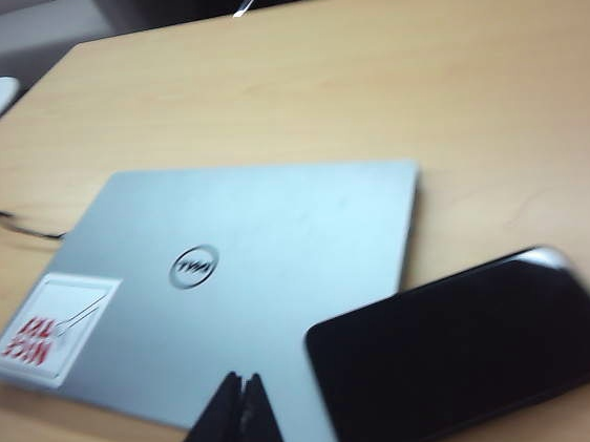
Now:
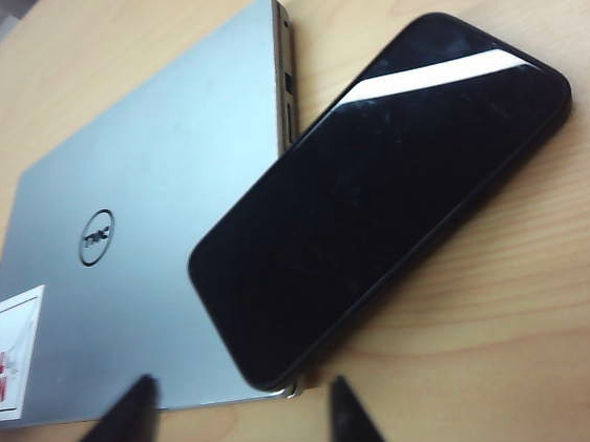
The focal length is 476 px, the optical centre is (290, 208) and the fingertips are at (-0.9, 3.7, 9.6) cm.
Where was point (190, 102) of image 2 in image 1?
[319, 205]
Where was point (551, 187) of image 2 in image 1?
out of view
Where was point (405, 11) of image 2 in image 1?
[517, 230]
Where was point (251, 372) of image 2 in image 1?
out of view
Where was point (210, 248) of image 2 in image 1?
[331, 330]
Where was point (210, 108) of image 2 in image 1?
[338, 220]
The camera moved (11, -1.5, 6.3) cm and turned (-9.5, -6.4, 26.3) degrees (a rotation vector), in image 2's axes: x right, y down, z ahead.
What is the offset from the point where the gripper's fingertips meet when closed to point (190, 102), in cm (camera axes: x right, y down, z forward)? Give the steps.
In image 1: (319, 205)
Lens distortion: small
With the camera's turn undone = (319, 205) rotated by (9.5, 6.4, -26.3) degrees = (349, 102)
Disparity in x = 349 - 190 = 159 px
Pixels from centre = 349 - 290 = 59 px
Depth = (focal length * move right - pixels from centre * move ahead) / disparity = (476 * 11 - 59 * 6.3) / 159 = (5236 - 371.7) / 159 = 4864.3 / 159 = 30.6 cm
Right of the camera = (x - centre x) * depth / focal length = (190 - 290) * 30.6 / 476 = -6.4 cm
Down from the camera = (y - centre y) * depth / focal length = (102 - 208) * 30.6 / 476 = -6.8 cm
Offset = (right, down, depth) - fingertips = (-6.4, -6.8, 30.6) - (-0.9, 3.7, 9.6) = (-5.5, -10.5, 21.0) cm
Is that point where the fingertips would close? no
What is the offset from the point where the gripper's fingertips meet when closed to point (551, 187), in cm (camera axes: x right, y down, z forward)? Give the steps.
In image 1: out of view, so can't triangulate
Depth: about 16.8 cm
Right of the camera = (x - centre x) * depth / focal length = (551 - 290) * 16.8 / 476 = 9.2 cm
Down from the camera = (y - centre y) * depth / focal length = (187 - 208) * 16.8 / 476 = -0.7 cm
Offset = (right, down, depth) - fingertips = (9.2, -0.7, 16.8) - (-0.9, 3.7, 9.6) = (10.1, -4.4, 7.2) cm
Is that point where the fingertips would close? no
